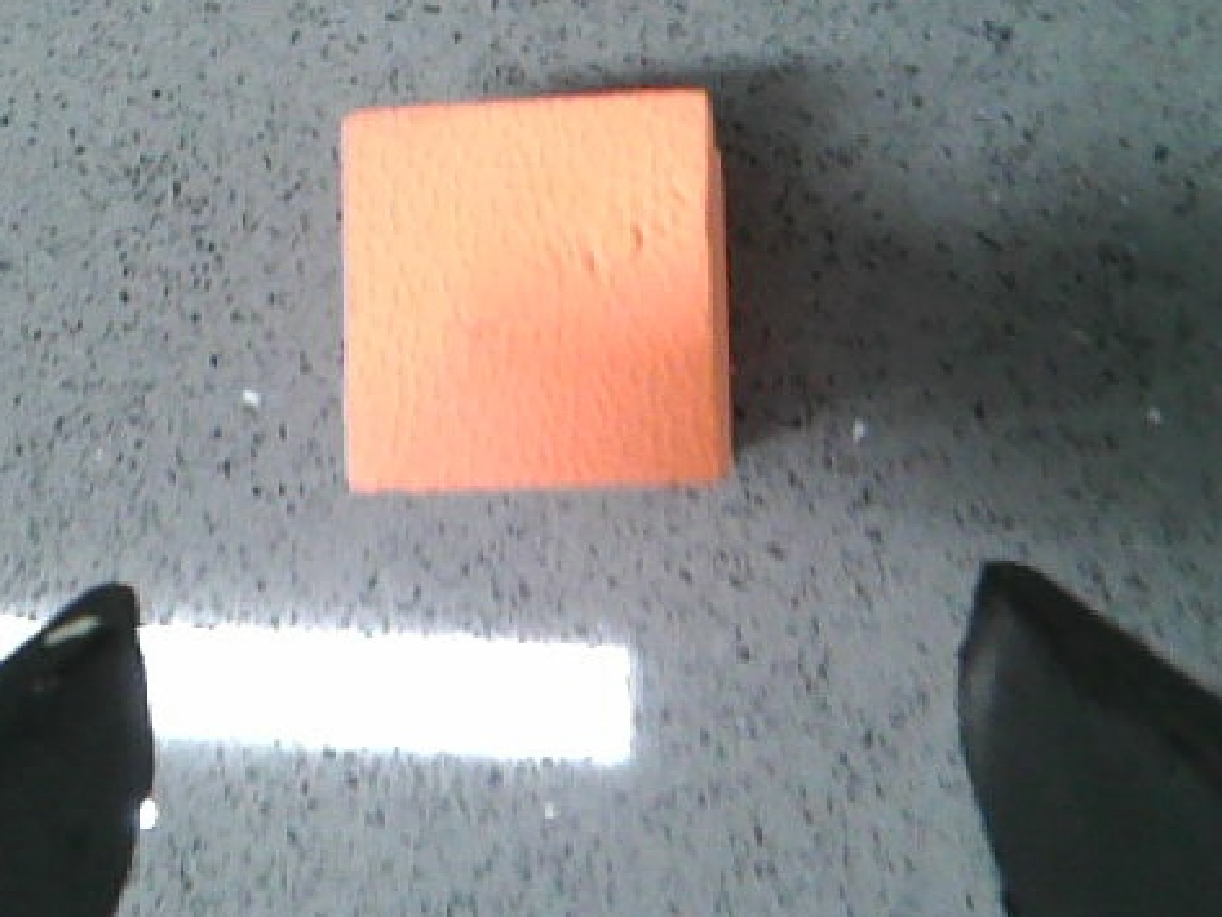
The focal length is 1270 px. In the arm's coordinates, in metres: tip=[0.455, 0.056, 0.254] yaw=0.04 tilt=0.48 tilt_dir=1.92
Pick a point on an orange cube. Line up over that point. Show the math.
Orange cube: pixel (536, 249)
Where the gripper would land: (692, 545)
Error right in the image ≈ -0.019 m
Error up in the image ≈ 0.051 m
Image right, in the arm's axes = (cos(yaw), sin(yaw)) = (cos(0.04), sin(0.04)) = (0.999, 0.040)
Image up, in the arm's axes = (-sin(yaw), cos(yaw)) = (-0.040, 0.999)
Move = error right * image right + error up * image up = -0.019 * (0.999, 0.040) + 0.051 * (-0.040, 0.999) = (-0.021, 0.050) m
Goal = tip + move = (0.455, 0.056) + (-0.021, 0.050) = (0.434, 0.106) m
Distance to move = sqrt((-0.021)^2 + 0.050^2) = 0.054 m
Already lined up (within 0.02 m)? 0.054 >= 0.02, so no
